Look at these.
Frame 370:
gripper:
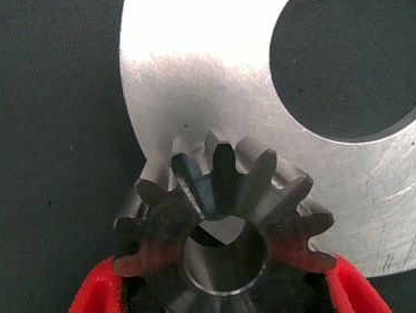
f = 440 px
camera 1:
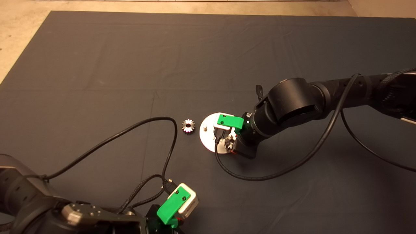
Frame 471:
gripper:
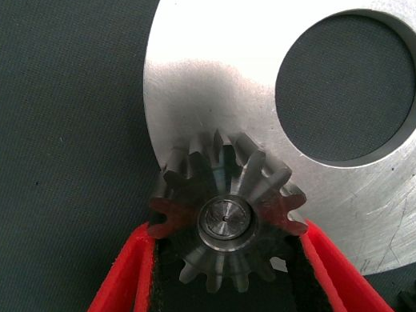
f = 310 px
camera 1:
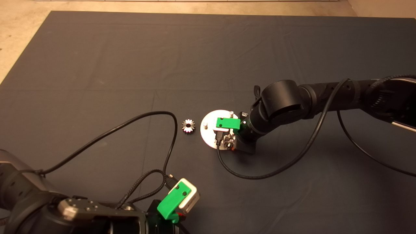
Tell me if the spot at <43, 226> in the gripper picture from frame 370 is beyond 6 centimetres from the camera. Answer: Yes
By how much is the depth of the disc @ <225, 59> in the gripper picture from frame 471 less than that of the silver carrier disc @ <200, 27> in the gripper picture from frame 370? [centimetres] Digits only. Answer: 2.7
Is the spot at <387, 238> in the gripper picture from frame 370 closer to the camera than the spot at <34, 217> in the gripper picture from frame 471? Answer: No
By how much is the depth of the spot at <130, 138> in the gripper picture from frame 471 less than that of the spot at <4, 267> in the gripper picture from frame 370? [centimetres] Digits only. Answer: 3.7
